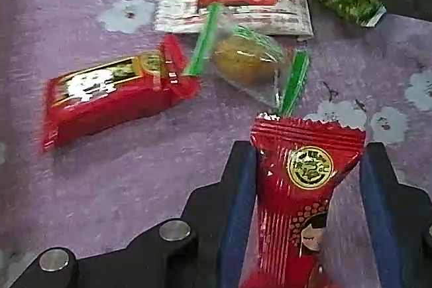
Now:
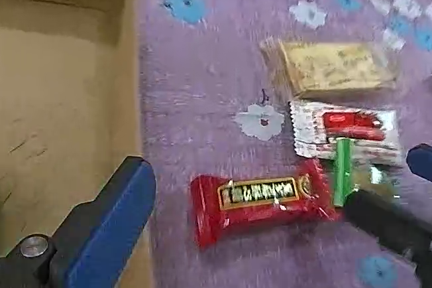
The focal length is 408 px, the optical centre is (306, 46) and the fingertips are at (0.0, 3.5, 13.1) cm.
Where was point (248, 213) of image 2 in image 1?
[83, 103]
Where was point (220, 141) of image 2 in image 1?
[80, 43]
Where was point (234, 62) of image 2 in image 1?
out of view
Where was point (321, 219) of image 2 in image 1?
[176, 97]
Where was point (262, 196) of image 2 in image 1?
[98, 82]
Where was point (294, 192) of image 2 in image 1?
[135, 71]
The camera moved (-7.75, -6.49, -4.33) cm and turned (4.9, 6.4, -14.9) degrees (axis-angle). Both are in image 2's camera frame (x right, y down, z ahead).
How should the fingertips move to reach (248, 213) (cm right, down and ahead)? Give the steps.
Match in image 1: (83, 103)
Lens distortion: too large to triangulate
Estimated depth ~ 16.7 cm
Right of the camera ~ -2.5 cm
Down from the camera ~ 7.3 cm
From the fingertips = (right, down, depth) - fingertips = (-2.5, 7.3, 16.7) - (0.0, 3.5, 13.1) = (-2.5, 3.8, 3.6) cm
If I closed now, would that point be between the fingertips? no
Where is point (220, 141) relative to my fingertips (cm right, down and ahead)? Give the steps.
Match in image 1: (80, 43)
Lens distortion: too large to triangulate
Estimated depth ~ 20.0 cm
Right of the camera ~ -4.4 cm
Down from the camera ~ 4.8 cm
From the fingertips = (right, down, depth) - fingertips = (-4.4, 4.8, 20.0) - (0.0, 3.5, 13.1) = (-4.4, 1.3, 6.9) cm
If I closed now, would that point be between the fingertips? no
